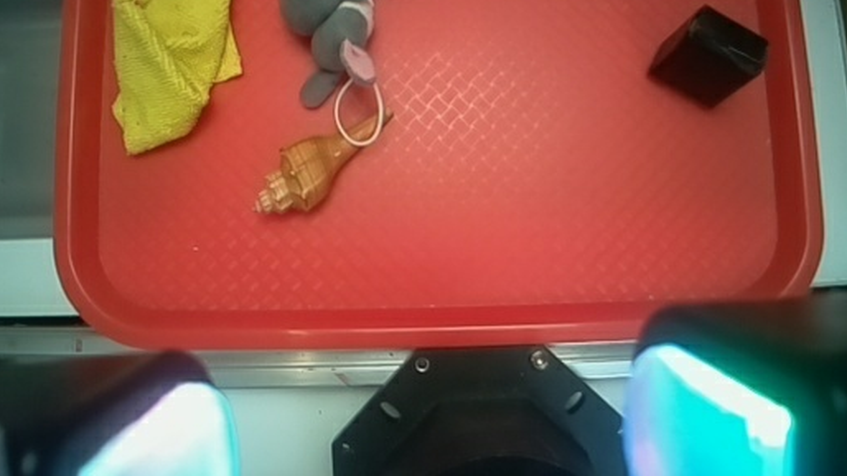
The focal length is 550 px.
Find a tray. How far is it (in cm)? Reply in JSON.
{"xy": [432, 285], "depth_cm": 30.0}
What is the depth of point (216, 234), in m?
0.302
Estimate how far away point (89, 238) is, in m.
0.297
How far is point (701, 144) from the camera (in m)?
0.308
